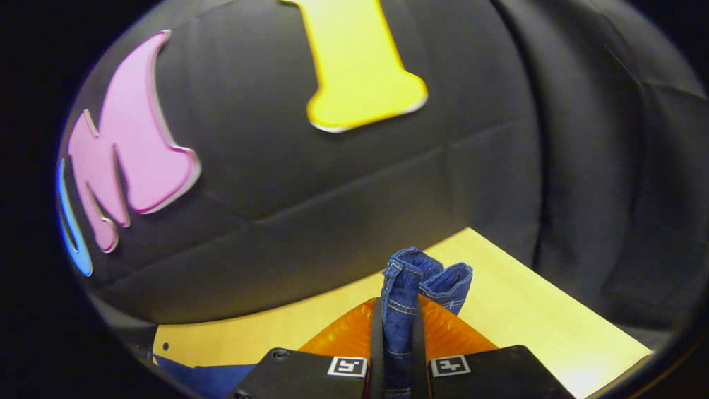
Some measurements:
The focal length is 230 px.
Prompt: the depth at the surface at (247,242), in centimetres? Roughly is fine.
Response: Around 38 centimetres

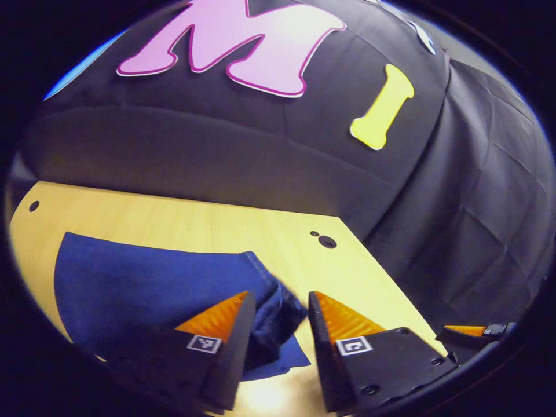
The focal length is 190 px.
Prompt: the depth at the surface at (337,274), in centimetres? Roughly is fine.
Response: Around 35 centimetres

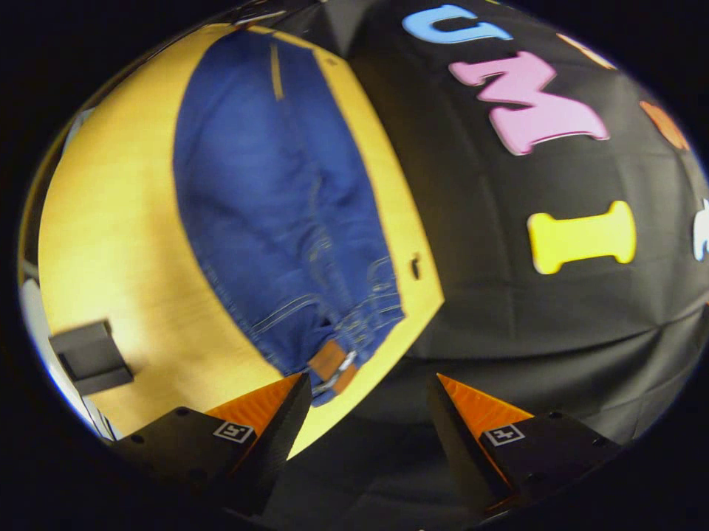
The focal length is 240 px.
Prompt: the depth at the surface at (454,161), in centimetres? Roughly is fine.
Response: Around 51 centimetres

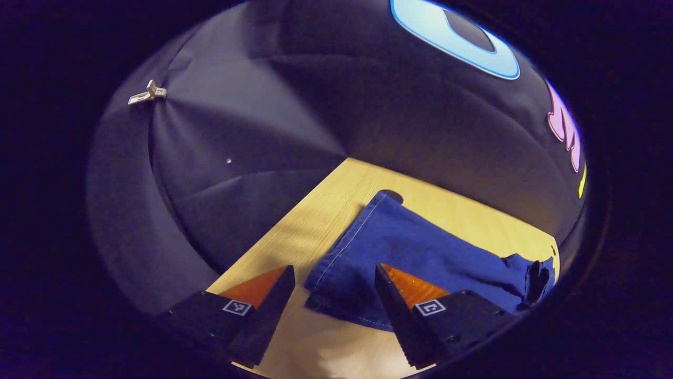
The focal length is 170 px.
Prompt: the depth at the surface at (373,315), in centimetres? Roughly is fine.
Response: Around 13 centimetres

